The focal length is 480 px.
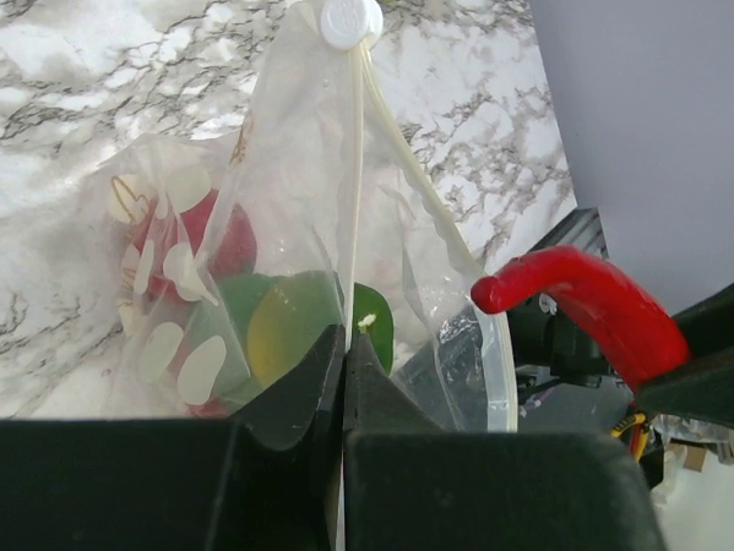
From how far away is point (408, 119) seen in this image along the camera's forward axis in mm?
495

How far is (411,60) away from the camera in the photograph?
499 mm

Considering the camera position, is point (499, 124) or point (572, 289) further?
point (499, 124)

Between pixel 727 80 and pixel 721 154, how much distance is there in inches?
3.65

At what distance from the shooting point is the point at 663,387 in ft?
0.623

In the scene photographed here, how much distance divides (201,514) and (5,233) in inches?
12.26

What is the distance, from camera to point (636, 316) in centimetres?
17.4

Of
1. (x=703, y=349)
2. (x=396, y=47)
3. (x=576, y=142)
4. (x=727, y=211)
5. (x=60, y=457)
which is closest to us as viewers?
(x=60, y=457)

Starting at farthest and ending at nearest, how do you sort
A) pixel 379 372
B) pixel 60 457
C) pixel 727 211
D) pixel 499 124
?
1. pixel 727 211
2. pixel 499 124
3. pixel 379 372
4. pixel 60 457

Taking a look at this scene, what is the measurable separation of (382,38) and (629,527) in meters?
0.509

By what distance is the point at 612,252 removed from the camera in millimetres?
787

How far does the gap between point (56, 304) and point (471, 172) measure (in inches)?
17.27

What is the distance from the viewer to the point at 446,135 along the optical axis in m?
0.536

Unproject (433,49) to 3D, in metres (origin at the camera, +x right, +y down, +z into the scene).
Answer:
(0.072, -0.246, 0.524)

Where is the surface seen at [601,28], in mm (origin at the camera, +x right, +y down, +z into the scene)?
(313, -330, 641)

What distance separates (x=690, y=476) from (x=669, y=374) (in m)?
2.565

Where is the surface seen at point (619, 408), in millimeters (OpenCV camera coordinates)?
(439, 231, 827)

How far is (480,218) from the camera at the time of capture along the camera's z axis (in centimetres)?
57.7

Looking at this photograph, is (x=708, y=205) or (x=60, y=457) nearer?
(x=60, y=457)

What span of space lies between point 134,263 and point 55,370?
0.079 m

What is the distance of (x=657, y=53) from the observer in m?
0.615

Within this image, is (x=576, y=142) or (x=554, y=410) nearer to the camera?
(x=554, y=410)

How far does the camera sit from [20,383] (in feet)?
0.900
